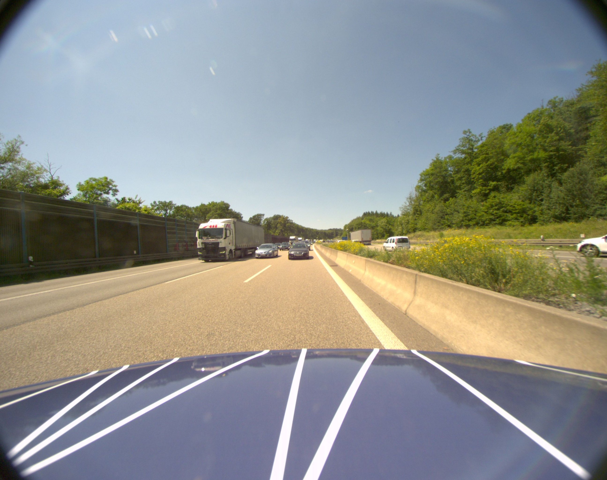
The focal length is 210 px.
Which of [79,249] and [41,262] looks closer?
[41,262]

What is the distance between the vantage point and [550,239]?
2171 cm

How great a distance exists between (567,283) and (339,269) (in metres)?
9.26

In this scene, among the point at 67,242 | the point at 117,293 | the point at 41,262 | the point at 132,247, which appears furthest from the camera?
the point at 132,247

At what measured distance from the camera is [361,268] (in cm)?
817

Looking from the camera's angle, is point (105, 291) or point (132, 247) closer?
point (105, 291)

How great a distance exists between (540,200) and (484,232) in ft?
22.1

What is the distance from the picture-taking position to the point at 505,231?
28.1 meters

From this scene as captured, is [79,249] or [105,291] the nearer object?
[105,291]

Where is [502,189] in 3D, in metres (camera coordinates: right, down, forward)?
(31.70, -8.37, 34.12)

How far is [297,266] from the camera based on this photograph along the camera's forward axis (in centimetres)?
1424

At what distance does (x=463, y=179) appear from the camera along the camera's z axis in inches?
1808

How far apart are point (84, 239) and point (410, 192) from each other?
76.6m

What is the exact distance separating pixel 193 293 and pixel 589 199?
37.7 metres

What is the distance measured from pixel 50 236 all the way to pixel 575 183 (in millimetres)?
45994

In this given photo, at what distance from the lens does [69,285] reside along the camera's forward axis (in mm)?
9904

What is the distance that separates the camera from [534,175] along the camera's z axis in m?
27.6

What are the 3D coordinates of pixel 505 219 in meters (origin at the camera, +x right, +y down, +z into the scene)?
(28.68, -3.29, 30.48)

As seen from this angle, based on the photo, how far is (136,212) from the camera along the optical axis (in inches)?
822

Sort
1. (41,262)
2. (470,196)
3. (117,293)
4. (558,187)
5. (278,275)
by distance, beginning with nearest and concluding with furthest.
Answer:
(117,293)
(278,275)
(41,262)
(558,187)
(470,196)

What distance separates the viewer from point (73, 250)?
46.7 feet

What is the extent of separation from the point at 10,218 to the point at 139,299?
1167 cm

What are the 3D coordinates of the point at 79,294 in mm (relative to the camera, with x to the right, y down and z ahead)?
(-8391, 1924, 7939)
